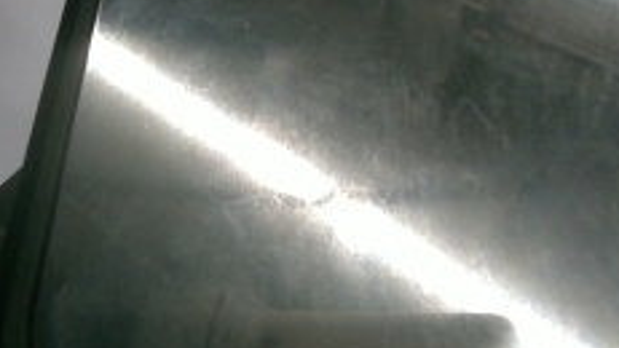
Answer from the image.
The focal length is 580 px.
Prompt: the depth at pixel column 387, row 137?
Response: Maybe 8.9 cm.

Prompt: What's the depth to pixel column 121, row 242?
Response: It's about 7.9 cm away.

Prompt: Depth reading at pixel column 119, row 269?
Response: Depth: 7.8 cm.

Prompt: Range to pixel column 247, row 164?
Response: I'd say 8.5 cm.

Prompt: Let me know the depth of pixel column 156, row 346.
Response: 7.4 cm or so.

